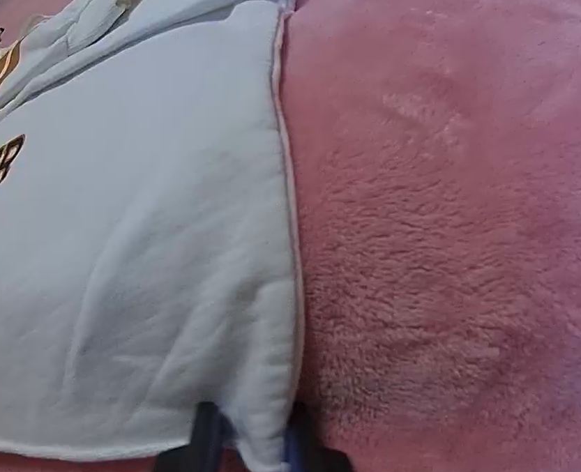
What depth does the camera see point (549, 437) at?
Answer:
8.2 centimetres
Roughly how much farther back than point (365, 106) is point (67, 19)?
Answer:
18.0 centimetres
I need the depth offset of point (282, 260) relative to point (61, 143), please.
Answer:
-6.4 centimetres
